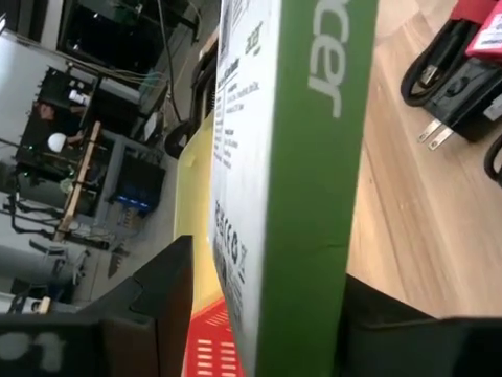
the black plug adapter near (461, 79) sideways correction: right 142 mm
the brand lettering near (332, 96) sideways correction: right 11 mm
Camera frame vertical offset sign from the gripper's centerline for the brand lettering near (332, 96): up
fingertip plane to the black plug adapter near (461, 79): 112 mm
